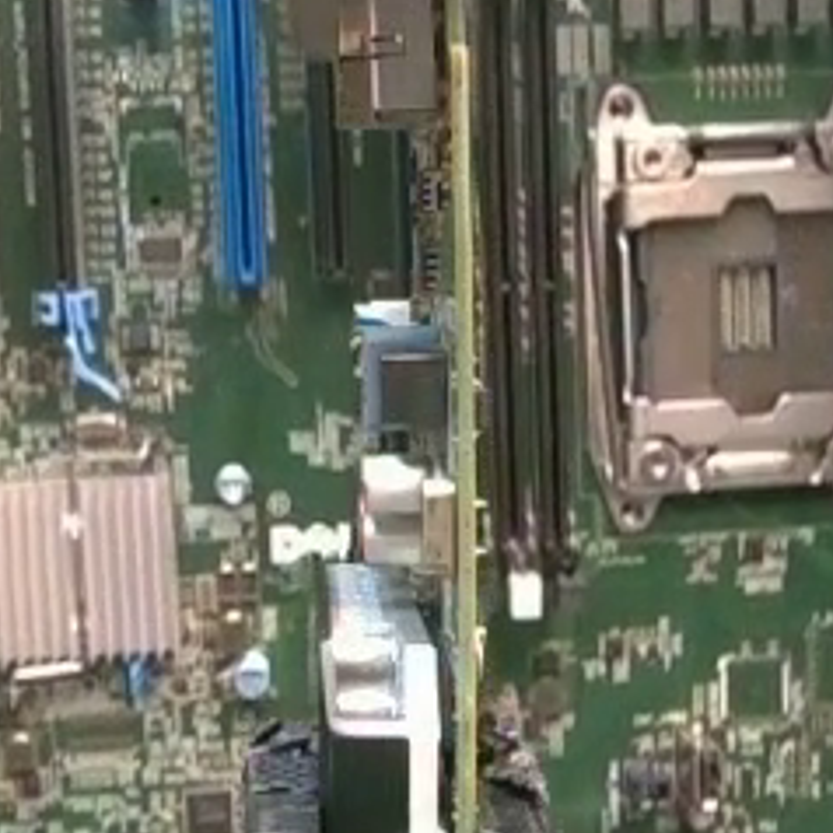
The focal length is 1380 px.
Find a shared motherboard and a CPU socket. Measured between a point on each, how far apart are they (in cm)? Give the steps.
Shared motherboard: at (120, 274), depth ≈ 31.3 cm
CPU socket: at (740, 246), depth ≈ 31.9 cm
Offset across the image ≈ 14.3 cm
Depth offset = 31.9 − 31.3 = 0.6 cm
Total distance = √(offset across the image² + depth offset²) = √(14.3² + 0.6²) = 14.3 cm
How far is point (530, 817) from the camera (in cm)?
13.7
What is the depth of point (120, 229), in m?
0.31
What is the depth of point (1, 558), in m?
0.31
